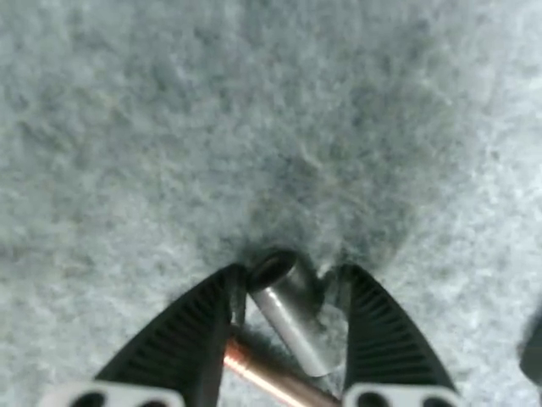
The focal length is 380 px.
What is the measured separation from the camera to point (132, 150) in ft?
0.33

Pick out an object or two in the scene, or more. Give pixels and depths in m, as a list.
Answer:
- bolt (263, 378): 0.119 m
- grey sleeve (292, 318): 0.112 m

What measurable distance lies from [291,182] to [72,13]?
0.214ft

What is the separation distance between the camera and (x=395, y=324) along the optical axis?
0.10 metres

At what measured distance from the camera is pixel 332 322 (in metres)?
0.12

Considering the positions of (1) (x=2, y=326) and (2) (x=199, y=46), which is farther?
(1) (x=2, y=326)

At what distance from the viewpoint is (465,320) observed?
0.402 feet

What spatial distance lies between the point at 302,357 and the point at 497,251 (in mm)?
67

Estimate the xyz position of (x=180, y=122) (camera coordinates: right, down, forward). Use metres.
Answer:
(-0.025, -0.021, 0.097)

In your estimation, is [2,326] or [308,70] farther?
[2,326]

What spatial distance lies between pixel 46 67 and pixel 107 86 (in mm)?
14

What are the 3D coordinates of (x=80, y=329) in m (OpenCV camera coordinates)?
(-0.062, 0.039, 0.118)

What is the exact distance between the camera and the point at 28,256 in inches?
4.24

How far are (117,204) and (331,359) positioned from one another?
79mm

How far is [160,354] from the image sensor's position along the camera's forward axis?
8.5 centimetres

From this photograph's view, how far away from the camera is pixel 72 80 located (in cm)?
9.2

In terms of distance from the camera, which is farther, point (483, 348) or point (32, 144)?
point (483, 348)

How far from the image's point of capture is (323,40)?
91mm
